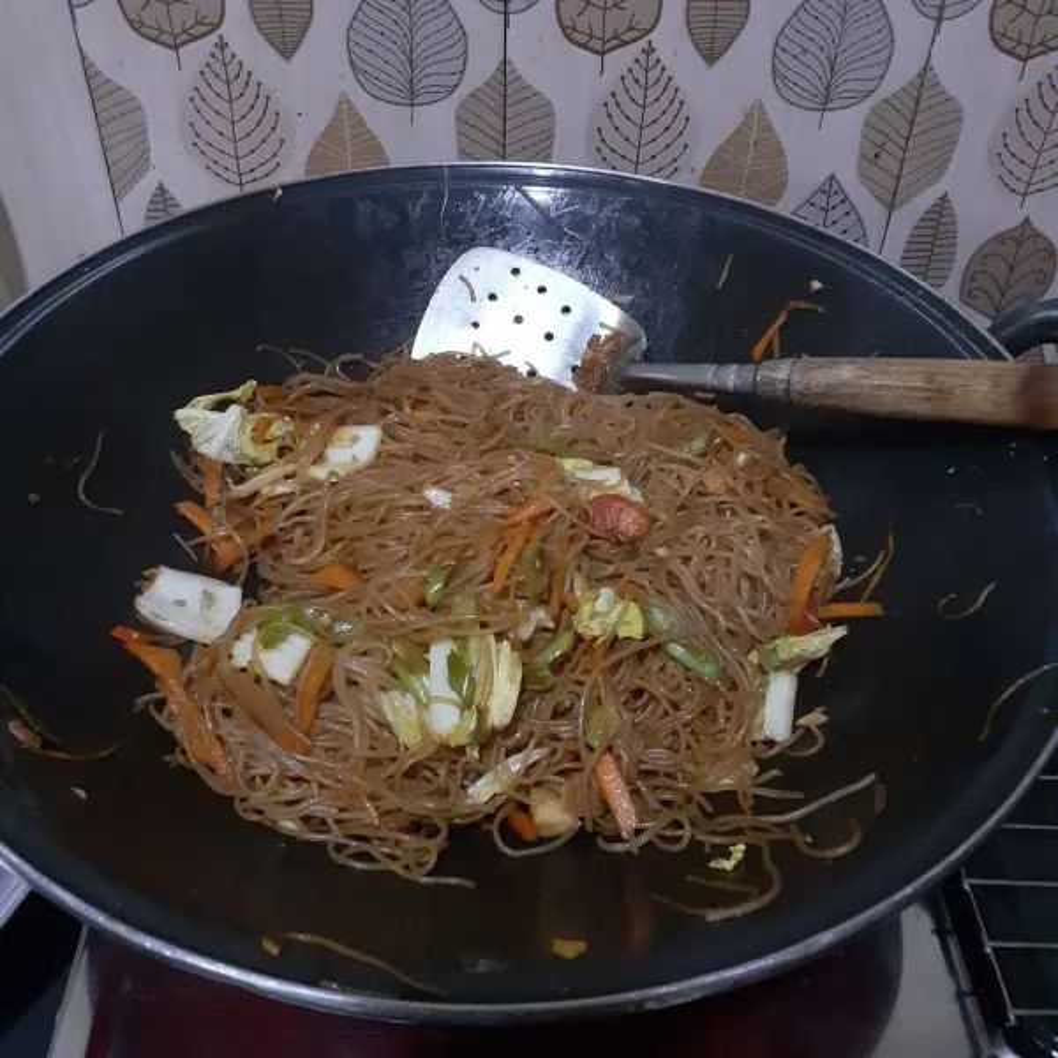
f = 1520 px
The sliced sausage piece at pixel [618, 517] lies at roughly 58cm from the camera.
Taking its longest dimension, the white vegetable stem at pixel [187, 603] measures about 4cm.
